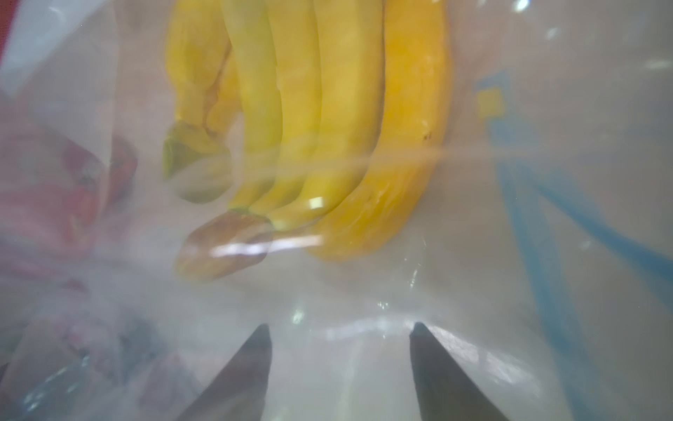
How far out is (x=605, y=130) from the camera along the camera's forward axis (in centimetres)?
9.9

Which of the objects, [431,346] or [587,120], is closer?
[431,346]

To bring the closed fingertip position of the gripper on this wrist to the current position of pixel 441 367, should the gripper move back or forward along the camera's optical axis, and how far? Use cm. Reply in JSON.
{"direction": "back", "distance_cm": 2.5}

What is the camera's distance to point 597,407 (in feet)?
0.331

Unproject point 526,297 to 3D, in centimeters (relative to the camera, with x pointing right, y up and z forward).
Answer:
(9.1, -4.3, 11.4)

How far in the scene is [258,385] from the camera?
8.2 cm

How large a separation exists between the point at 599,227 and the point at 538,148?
39 mm

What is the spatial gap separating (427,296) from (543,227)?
6.6 centimetres

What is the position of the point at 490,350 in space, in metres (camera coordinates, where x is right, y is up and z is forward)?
(0.079, -0.071, 0.121)

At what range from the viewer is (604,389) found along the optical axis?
3.93 inches

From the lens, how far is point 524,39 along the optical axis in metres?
0.113

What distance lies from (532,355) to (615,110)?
0.352 feet

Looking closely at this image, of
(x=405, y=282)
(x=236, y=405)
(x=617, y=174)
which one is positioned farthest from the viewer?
(x=405, y=282)

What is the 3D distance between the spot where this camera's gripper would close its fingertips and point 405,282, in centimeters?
6.5

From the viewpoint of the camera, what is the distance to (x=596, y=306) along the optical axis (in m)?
0.101

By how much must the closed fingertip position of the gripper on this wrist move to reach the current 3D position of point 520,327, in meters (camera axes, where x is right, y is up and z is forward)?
(0.089, -0.006, 0.020)

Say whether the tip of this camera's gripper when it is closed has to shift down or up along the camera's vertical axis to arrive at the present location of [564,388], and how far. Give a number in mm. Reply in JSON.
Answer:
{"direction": "down", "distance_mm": 28}

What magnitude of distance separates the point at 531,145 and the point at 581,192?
0.028 meters

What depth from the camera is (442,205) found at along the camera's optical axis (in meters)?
0.134

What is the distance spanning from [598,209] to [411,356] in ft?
0.325

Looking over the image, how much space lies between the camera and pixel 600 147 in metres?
0.100

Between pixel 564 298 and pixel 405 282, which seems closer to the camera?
pixel 564 298

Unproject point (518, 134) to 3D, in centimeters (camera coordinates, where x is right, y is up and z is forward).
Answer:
(8.8, 3.1, 11.5)

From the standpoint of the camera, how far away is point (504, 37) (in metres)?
0.118

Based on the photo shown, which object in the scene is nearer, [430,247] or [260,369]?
[260,369]

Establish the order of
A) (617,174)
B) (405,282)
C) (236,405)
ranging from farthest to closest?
(405,282) → (617,174) → (236,405)

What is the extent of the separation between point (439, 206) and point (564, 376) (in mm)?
89
